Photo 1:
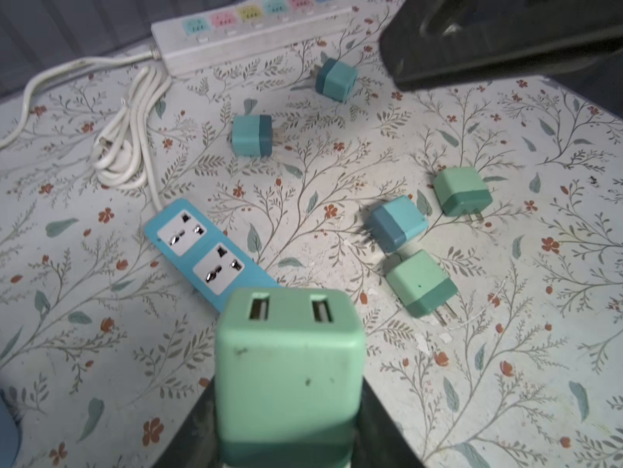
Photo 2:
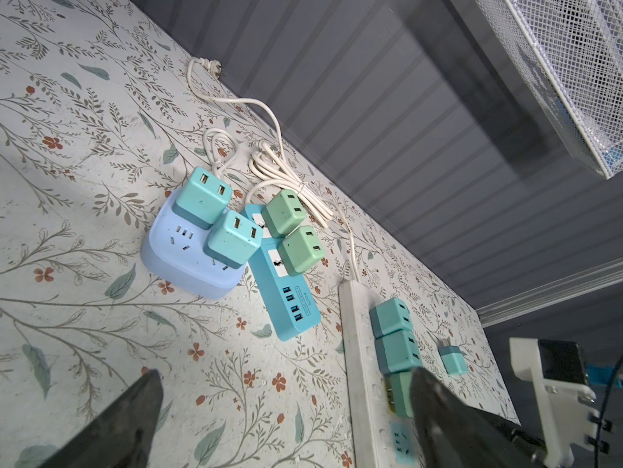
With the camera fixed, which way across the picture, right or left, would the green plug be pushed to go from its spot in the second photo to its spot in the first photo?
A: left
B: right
B
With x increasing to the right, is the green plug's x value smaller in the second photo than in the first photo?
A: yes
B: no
A
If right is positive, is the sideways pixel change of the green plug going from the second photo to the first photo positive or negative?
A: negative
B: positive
B
